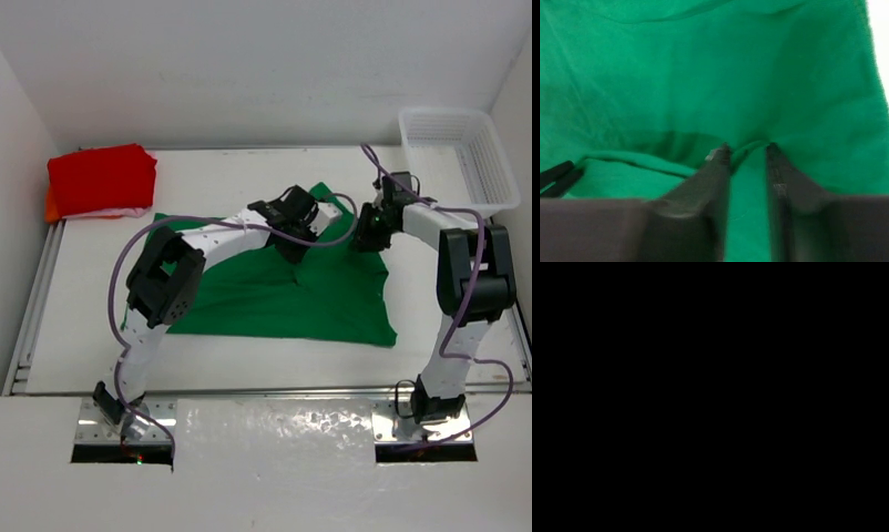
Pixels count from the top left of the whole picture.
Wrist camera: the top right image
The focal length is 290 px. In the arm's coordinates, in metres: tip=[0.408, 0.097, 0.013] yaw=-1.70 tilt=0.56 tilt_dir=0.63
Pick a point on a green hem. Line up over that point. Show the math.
Green hem: pixel (746, 148)
Where the gripper would land: (760, 129)
Gap right in the picture ≈ -0.008 m
Gap up in the picture ≈ -0.014 m
Picture right, in the arm's axes = (cos(yaw), sin(yaw)) = (cos(-1.70), sin(-1.70)) = (-0.129, -0.992)
Picture up, in the arm's axes = (-sin(yaw), cos(yaw)) = (0.992, -0.129)
Move = gap right × picture right + gap up × picture up = -0.008 × (-0.129, -0.992) + (-0.014) × (0.992, -0.129) = (-0.013, 0.010) m
Target = tip + move = (0.408, 0.097) + (-0.013, 0.010) = (0.395, 0.107) m
Distance to move = √((-0.013)² + 0.010²) = 0.016 m
Lined up before moving (within 0.02 m)? 0.016 < 0.02, so yes
